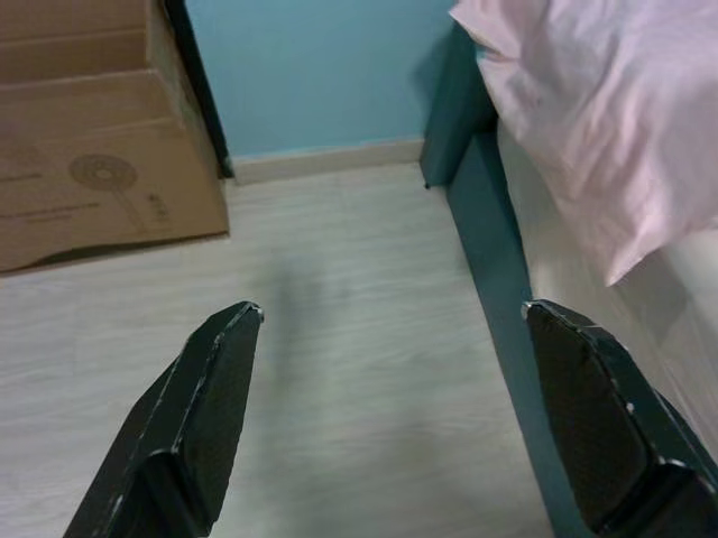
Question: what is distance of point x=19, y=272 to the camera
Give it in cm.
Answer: 86.2 centimetres.

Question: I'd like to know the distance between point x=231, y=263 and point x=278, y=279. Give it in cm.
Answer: 9.9 centimetres.

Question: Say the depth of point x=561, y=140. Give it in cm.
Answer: 49.8 centimetres.

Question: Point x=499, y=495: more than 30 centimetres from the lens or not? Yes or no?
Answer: Yes.

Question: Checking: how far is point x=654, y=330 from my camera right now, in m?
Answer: 0.481 metres.

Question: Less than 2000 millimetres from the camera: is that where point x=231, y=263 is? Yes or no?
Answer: Yes.

